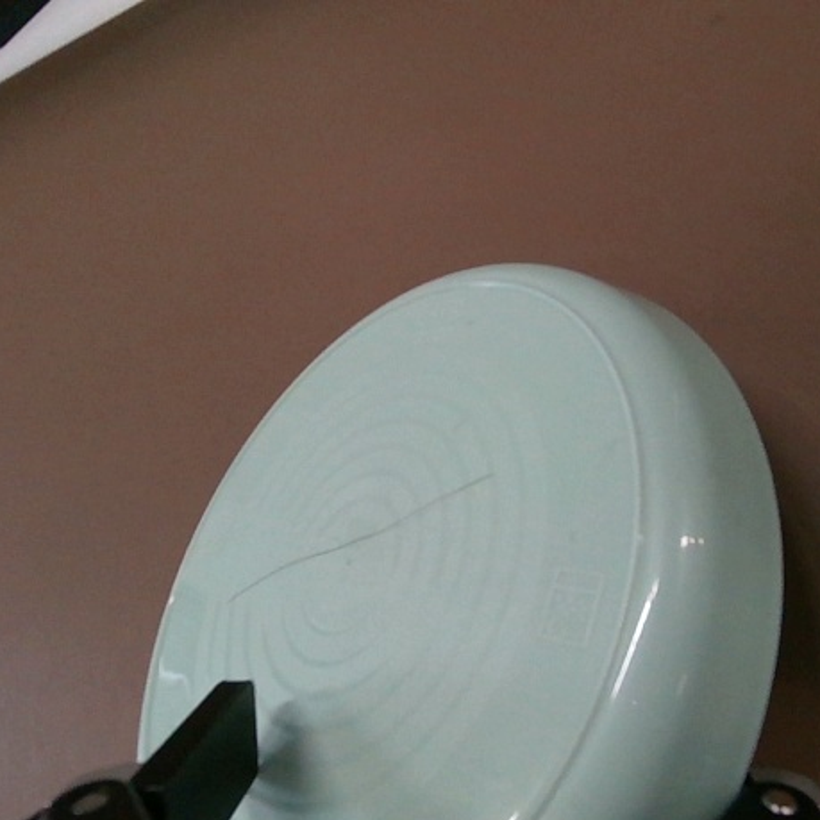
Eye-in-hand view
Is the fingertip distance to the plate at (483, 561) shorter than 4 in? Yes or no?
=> Yes.
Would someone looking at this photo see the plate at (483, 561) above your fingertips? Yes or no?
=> Yes.
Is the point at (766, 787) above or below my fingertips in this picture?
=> Below.
